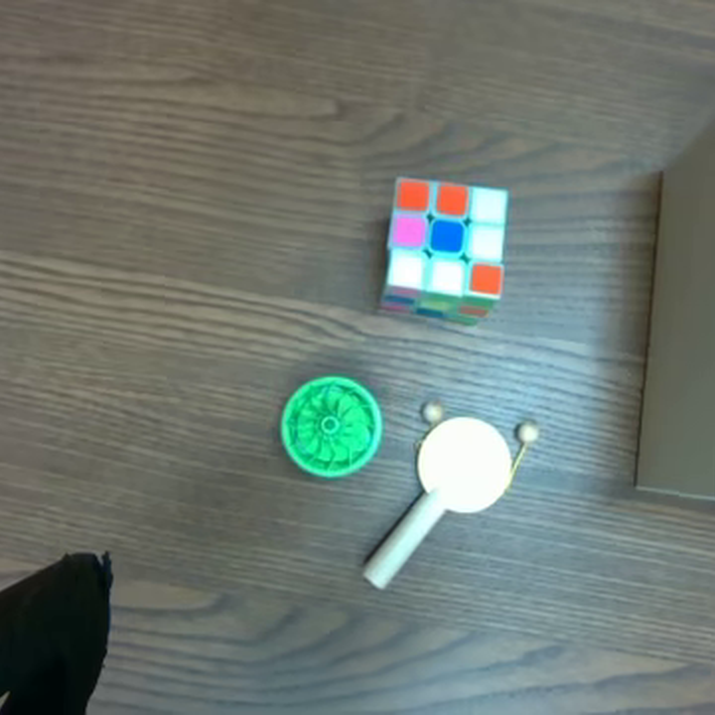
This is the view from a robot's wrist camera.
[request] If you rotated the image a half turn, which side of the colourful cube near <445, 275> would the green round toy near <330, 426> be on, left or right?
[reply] Right
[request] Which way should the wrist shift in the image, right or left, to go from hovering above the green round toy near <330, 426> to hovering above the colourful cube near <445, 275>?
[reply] Right
